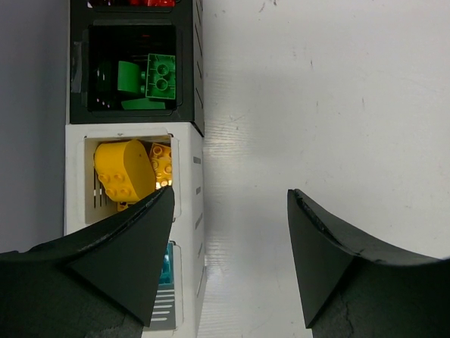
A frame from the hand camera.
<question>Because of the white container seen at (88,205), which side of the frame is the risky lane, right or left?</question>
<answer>Left.</answer>
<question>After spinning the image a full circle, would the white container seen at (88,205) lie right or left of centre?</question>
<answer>Left.</answer>
